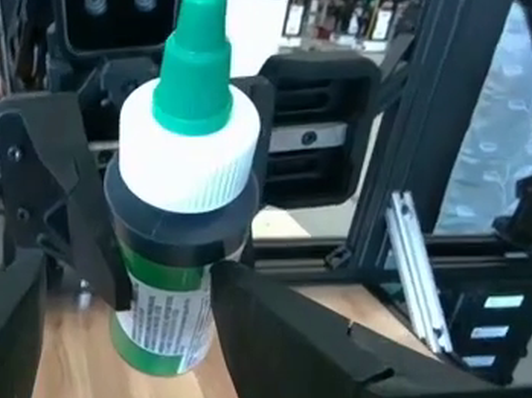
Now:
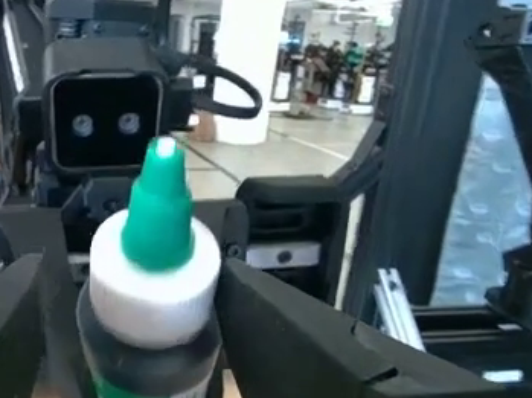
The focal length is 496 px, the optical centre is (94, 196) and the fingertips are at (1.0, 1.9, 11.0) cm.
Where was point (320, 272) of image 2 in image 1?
[345, 151]
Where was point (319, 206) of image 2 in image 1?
[347, 83]
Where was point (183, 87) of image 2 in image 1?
out of view
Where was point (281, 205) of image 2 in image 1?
[307, 83]
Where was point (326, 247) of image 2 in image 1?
[353, 126]
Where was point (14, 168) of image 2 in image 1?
[20, 59]
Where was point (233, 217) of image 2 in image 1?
[259, 95]
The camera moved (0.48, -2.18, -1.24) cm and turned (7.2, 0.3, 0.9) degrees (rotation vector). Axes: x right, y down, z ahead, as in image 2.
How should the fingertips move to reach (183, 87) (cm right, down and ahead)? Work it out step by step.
Same point in image 1: out of view, so can't triangulate
Depth ~ 20.9 cm
Right of the camera = (x - centre x) * depth / focal length = (183 - 94) * 20.9 / 496 = 3.8 cm
Down from the camera = (y - centre y) * depth / focal length = (87 - 196) * 20.9 / 496 = -4.6 cm
From the fingertips = (right, down, depth) - fingertips = (3.8, -4.6, 20.9) - (1.0, 1.9, 11.0) = (2.8, -6.5, 9.9) cm
If I closed now, would that point be between the fingertips? no
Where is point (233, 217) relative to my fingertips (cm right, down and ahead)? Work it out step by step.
Same point in image 1: (259, 95)
Lens distortion: small
With the camera's turn undone = (259, 95) rotated by (-7.2, -0.3, -0.9) degrees = (252, 156)
Disparity in y = 156 - 217 = -61 px
Pixels from centre = 156 - 196 = -40 px
Depth = (focal length * move down - pixels from centre * move ahead) / disparity = (496 * (-2.18) - (-40) * (-1.24)) / (-61) = (-1081.28 - 49.6) / (-61) = -1130.88 / (-61) = 18.5 cm
Right of the camera = (x - centre x) * depth / focal length = (233 - 94) * 18.5 / 496 = 5.2 cm
Down from the camera = (y - centre y) * depth / focal length = (217 - 196) * 18.5 / 496 = 0.8 cm
From the fingertips = (right, down, depth) - fingertips = (5.2, 0.8, 18.5) - (1.0, 1.9, 11.0) = (4.2, -1.1, 7.5) cm
If I closed now, would that point be between the fingertips? no
